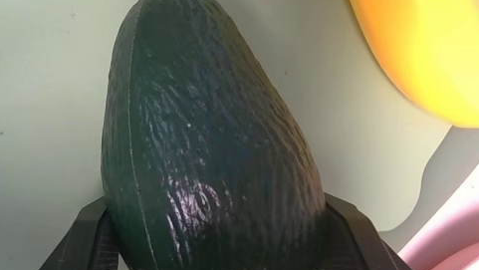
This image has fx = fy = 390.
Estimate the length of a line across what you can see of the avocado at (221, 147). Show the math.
True size ~ 5.3 cm
Endpoints: (107, 205), (290, 113)
Apparent size = sqrt((290 - 107)**2 + (205 - 113)**2) = 205 px
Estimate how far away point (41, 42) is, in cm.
11.2
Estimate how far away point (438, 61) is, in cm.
13.9
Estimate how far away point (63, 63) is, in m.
0.12
